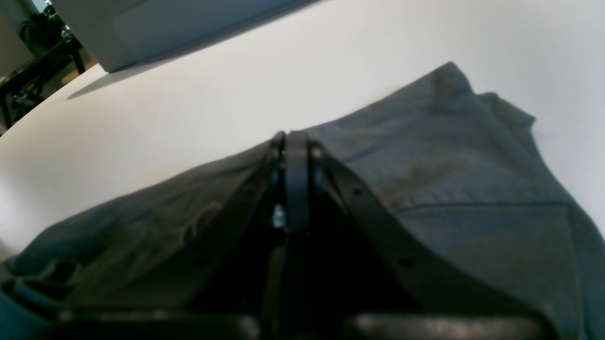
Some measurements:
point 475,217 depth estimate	13.5cm
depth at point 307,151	10.6cm
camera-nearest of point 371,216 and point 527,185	Point 371,216
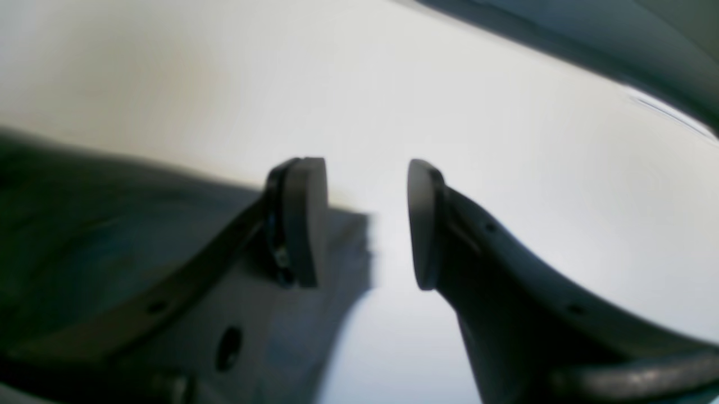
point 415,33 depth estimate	47.7cm
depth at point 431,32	48.9cm
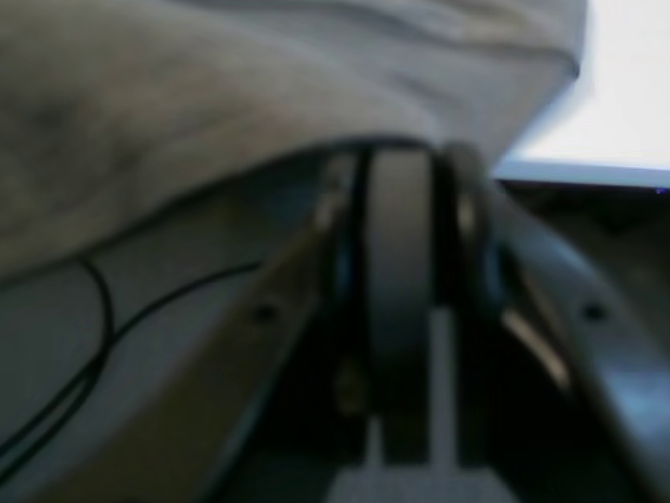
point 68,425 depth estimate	94.7cm
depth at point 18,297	106.4cm
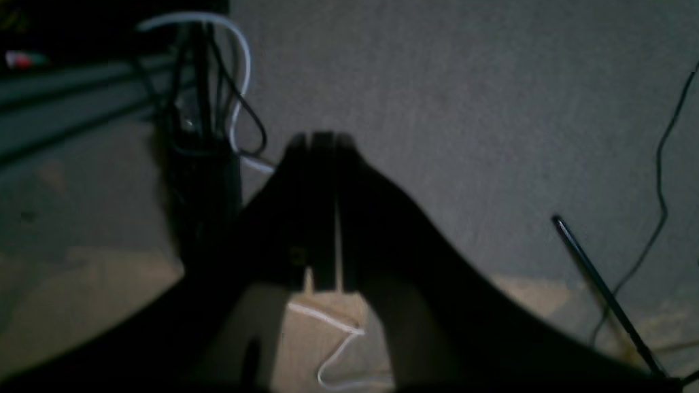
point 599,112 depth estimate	68.9cm
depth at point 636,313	91.2cm
